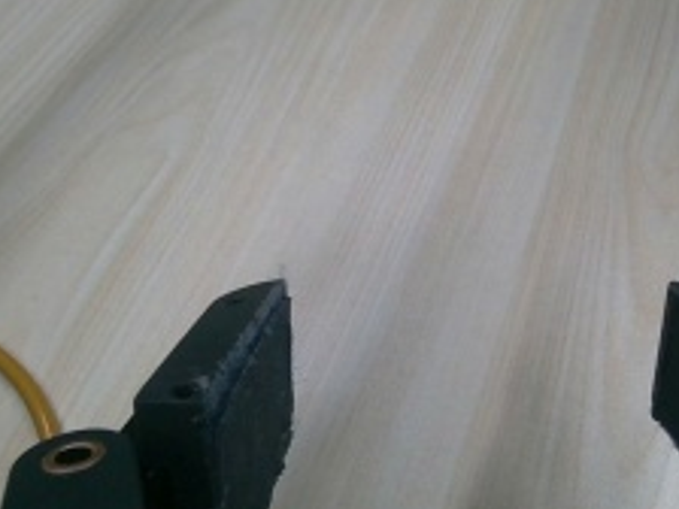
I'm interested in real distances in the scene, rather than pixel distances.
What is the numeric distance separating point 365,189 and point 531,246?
55mm

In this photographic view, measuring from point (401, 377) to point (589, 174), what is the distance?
0.087 metres

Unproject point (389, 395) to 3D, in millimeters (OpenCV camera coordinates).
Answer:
(13, 36, 169)

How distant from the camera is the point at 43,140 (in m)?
0.246

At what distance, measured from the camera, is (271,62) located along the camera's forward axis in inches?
9.87

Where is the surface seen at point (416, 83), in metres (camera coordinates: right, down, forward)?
(0.028, -0.060, 0.232)

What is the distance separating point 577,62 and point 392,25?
0.071m

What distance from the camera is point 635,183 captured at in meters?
0.192

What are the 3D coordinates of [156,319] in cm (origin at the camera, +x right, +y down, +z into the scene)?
(-5.2, 1.9, 19.5)

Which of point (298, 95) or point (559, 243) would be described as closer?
point (559, 243)

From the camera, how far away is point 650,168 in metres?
0.194

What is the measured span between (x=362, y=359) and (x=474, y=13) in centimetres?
14.6

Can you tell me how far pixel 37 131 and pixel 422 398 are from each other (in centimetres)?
17.2

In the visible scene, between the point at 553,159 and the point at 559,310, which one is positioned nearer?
the point at 559,310

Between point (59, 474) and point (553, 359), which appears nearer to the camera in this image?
point (59, 474)

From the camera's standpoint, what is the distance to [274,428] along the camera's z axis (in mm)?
93

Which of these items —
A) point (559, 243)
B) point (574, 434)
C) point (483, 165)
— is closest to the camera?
point (574, 434)

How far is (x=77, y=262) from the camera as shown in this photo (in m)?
0.212

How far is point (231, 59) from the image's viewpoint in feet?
0.837

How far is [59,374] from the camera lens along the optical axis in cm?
19.0

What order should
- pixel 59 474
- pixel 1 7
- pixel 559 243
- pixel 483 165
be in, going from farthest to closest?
pixel 1 7, pixel 483 165, pixel 559 243, pixel 59 474

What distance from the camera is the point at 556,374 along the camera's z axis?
0.163 metres

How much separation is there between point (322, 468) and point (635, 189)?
0.400 feet
